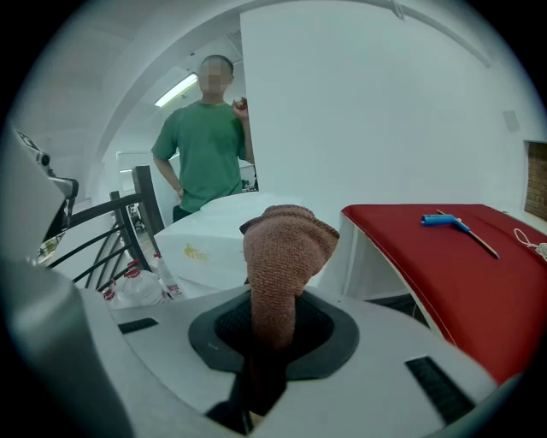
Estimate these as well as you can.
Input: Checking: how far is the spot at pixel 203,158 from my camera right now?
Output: 542 millimeters
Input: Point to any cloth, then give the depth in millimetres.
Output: 287,244, 79 millimeters
